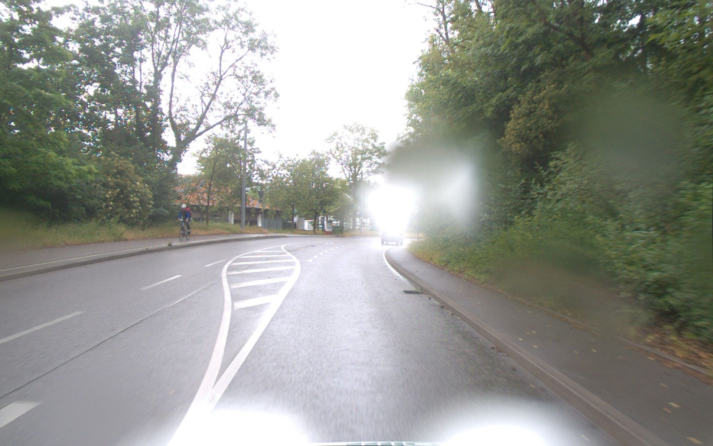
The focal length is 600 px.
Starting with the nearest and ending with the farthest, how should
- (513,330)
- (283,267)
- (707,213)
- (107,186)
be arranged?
(707,213) < (513,330) < (283,267) < (107,186)

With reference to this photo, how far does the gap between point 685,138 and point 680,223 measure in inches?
46.3

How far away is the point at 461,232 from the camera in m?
20.3

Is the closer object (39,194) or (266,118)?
(39,194)

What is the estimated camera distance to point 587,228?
448 inches

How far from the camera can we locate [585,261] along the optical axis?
9.43m

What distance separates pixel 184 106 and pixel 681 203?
4110cm

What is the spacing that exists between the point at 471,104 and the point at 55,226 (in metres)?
18.3

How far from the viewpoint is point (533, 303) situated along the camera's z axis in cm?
1063

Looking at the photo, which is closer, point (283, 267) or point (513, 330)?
point (513, 330)

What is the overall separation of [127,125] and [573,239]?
3582 cm

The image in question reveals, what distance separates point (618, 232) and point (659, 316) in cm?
154

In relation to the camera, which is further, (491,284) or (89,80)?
(89,80)

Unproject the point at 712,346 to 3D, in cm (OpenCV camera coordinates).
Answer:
(374, 129, 640)

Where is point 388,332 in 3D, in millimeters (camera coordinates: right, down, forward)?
(373, 1521, 8445)

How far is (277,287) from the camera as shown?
1351cm

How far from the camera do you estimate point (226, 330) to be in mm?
8297

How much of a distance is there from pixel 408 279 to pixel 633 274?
9.76 meters

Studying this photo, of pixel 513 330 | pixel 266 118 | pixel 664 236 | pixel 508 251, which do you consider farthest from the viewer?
pixel 266 118

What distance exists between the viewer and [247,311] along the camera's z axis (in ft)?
32.9

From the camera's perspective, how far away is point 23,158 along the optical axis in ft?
74.8

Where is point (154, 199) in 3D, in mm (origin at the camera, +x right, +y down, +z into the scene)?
(-10781, -994, 31152)

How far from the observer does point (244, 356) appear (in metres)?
6.76
